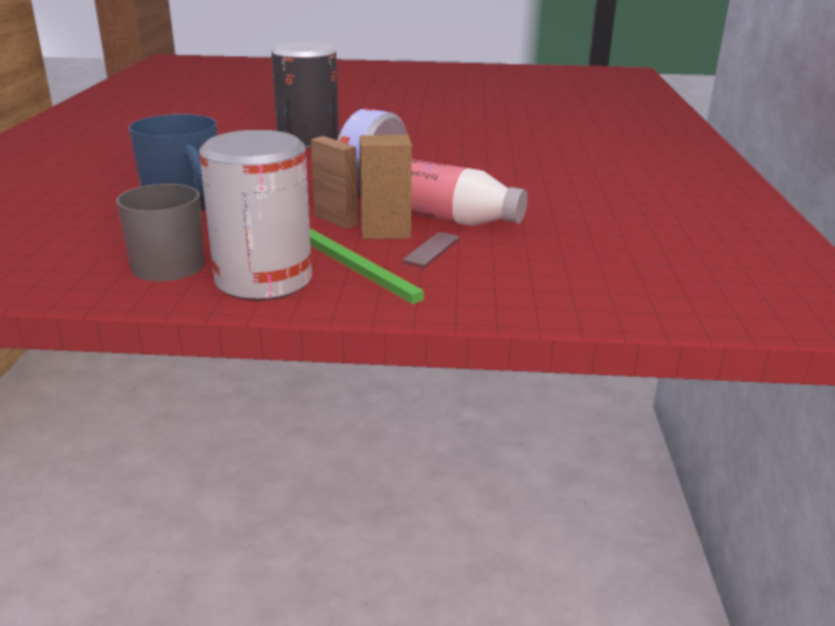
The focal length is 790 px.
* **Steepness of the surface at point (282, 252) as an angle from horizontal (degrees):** 90
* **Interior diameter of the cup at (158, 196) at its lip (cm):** 6
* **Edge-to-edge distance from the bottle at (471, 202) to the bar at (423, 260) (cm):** 2
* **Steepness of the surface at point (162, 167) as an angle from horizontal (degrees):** 87
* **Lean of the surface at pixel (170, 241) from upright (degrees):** 2
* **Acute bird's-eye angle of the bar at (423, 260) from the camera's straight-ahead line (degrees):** 27
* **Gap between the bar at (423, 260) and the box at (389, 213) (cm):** 2
